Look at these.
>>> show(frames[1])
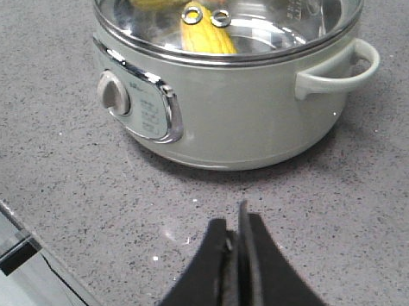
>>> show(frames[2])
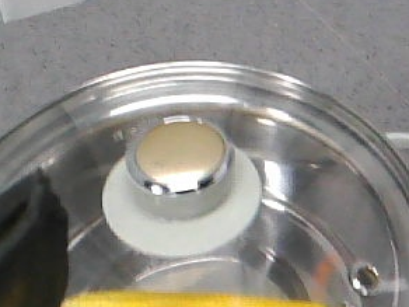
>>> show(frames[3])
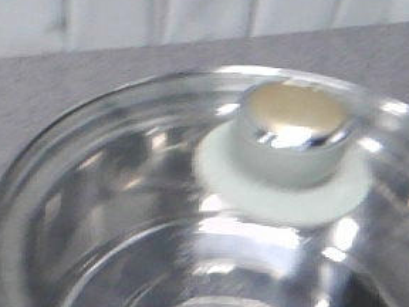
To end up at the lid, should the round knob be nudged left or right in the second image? right
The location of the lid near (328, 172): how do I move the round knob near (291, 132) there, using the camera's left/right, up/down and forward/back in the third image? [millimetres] right: 16mm; down: 14mm; forward: 13mm
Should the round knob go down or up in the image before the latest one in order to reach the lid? down
